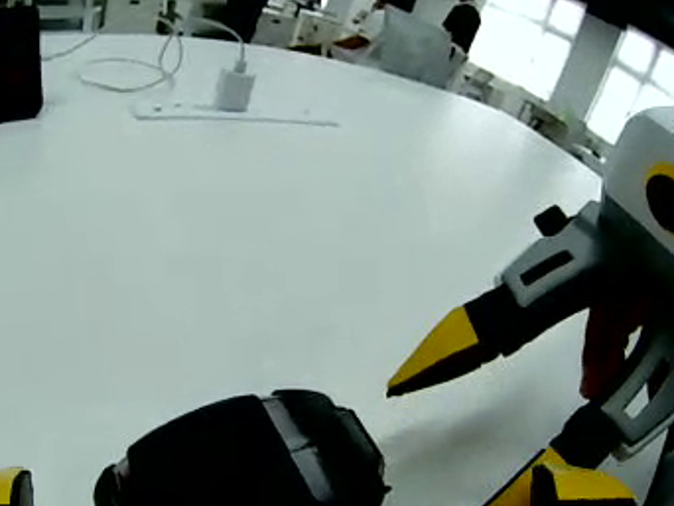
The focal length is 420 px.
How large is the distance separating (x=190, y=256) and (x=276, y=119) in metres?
0.335

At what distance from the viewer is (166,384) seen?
0.598 ft

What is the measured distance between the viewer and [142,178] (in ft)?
1.053

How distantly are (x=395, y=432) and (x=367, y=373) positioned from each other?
40 millimetres

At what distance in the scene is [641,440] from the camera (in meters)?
0.119

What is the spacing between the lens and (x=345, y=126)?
62.1cm

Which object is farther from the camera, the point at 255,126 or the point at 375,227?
the point at 255,126

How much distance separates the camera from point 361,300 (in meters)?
0.286

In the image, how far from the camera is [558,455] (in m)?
0.129

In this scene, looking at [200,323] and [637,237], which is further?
[200,323]

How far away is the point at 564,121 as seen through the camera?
14.867 feet

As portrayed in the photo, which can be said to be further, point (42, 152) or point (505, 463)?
point (42, 152)

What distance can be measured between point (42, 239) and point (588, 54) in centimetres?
619.0

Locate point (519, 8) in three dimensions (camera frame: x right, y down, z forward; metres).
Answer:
(2.784, -3.637, 5.080)

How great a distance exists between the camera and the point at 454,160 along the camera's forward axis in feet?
2.228

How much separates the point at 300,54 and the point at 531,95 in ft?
16.732

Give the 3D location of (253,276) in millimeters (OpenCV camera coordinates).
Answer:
(-54, 15, 269)

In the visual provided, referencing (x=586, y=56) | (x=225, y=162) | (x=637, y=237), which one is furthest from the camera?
(x=586, y=56)

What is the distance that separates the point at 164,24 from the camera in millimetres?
2672

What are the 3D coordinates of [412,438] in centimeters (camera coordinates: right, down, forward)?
(4.1, 9.7, 20.5)

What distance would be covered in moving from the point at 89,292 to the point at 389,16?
162.9 cm

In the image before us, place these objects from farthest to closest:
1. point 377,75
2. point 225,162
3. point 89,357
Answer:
point 377,75
point 225,162
point 89,357

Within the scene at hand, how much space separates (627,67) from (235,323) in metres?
6.032
